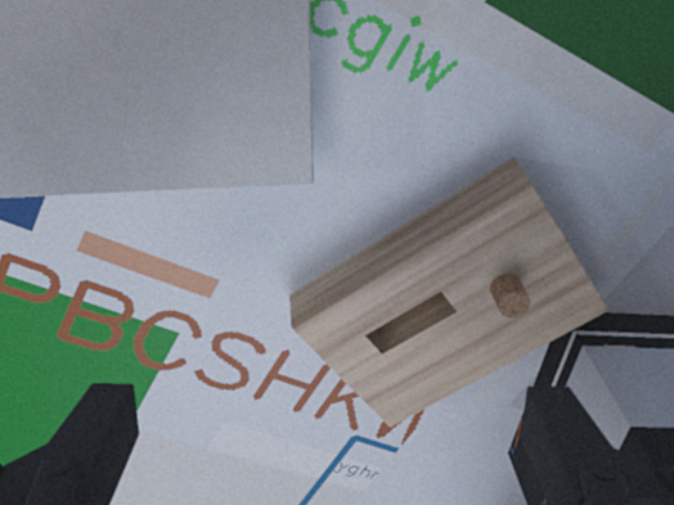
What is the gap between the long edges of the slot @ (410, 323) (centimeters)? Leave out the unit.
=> 1.1
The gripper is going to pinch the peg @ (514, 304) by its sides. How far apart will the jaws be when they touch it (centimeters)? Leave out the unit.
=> 1.0
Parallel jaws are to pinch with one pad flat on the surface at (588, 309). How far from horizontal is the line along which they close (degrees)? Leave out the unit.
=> 90
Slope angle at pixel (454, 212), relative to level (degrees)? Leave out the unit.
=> 90
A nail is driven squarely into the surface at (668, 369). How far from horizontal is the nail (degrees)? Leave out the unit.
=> 0
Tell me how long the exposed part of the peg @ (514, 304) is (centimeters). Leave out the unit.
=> 1.0
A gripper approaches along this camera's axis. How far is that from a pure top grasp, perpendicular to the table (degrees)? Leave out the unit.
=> 34
